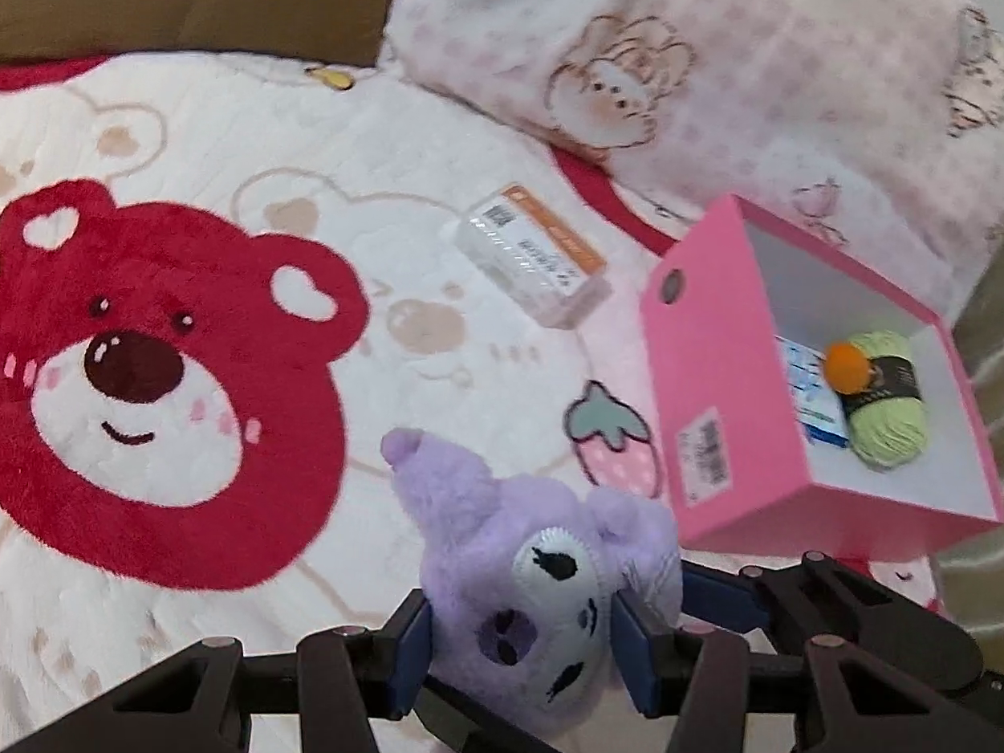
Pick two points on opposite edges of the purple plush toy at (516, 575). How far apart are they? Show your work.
Physical span ≈ 5.6 cm
Edges: (479, 701), (545, 478)
Span in the image = √((545 − 479)² + (701 − 478)²) = 233 px
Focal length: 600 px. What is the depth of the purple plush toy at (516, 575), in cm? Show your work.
Depth = focal length × physical span / span in the image = 600 × 5.6 / 233 = 14.4 cm
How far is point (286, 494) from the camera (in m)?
0.264
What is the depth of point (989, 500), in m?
0.381
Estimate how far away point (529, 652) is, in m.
0.131
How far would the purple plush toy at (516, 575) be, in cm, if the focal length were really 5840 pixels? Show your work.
Depth = focal length × physical span / span in the image = 5840 × 5.6 / 233 = 140.4 cm
